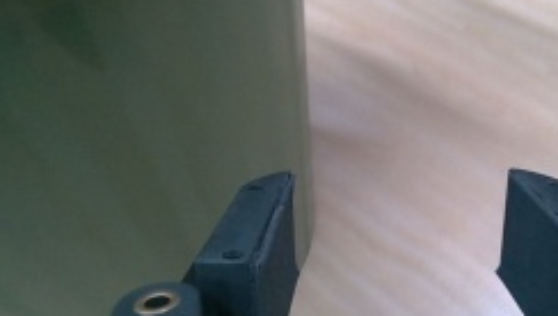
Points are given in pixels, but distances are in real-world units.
dist pixel (474,225) to pixel (467,170): 3.8 cm.
closer to camera (pixel (309,26) vs pixel (463,204)): Pixel (463,204).
distance camera to pixel (476,127): 28.7 cm.
distance from camera to pixel (287,246): 8.7 cm.
further back: pixel (467,170) or pixel (332,90): Pixel (332,90).
range to pixel (474,225): 23.9 cm.
